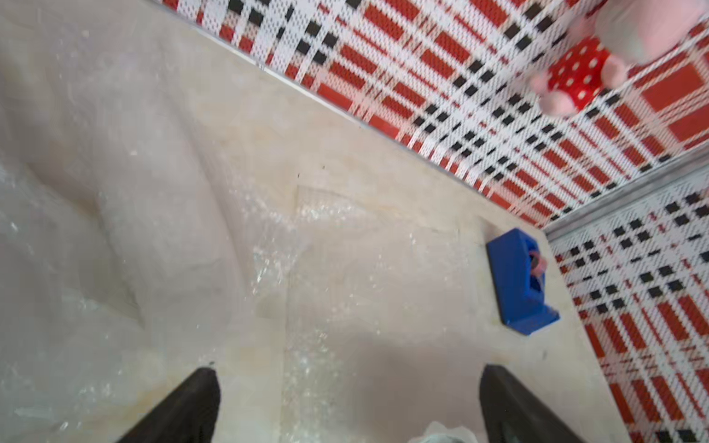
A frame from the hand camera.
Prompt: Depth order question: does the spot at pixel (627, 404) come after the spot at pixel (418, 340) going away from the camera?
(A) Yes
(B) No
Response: (A) Yes

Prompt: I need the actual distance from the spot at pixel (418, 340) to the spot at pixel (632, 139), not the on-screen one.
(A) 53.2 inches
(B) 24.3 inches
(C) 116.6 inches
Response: (B) 24.3 inches

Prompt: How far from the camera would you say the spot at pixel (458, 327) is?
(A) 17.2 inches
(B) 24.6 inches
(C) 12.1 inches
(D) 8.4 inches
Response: (A) 17.2 inches

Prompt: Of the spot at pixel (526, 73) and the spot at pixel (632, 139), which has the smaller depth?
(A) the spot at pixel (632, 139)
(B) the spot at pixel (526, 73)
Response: (B) the spot at pixel (526, 73)

